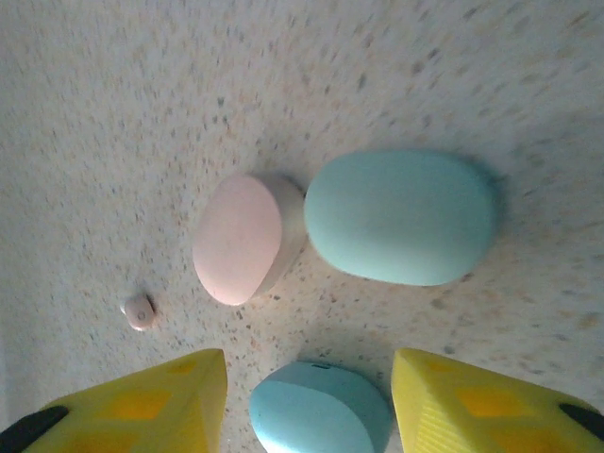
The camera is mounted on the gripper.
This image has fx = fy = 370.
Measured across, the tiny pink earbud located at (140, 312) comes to 0.7 inches.
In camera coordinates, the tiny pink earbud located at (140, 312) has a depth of 8.8 inches.
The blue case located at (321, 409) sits 5.4 inches from the camera.
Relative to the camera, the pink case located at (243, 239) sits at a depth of 5.7 inches.
